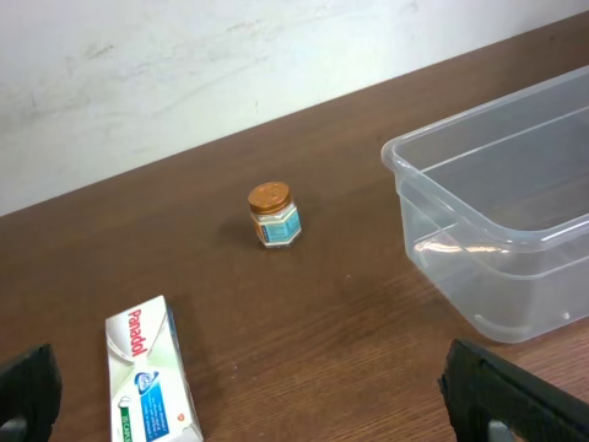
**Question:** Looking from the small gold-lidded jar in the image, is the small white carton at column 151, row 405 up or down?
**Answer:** down

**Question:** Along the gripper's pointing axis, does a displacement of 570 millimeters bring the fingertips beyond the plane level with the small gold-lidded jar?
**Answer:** yes

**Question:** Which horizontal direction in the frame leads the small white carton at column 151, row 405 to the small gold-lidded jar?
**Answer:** right

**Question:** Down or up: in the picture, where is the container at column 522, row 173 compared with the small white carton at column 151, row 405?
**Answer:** up

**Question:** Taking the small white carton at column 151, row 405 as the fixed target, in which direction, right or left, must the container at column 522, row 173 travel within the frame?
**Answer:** left

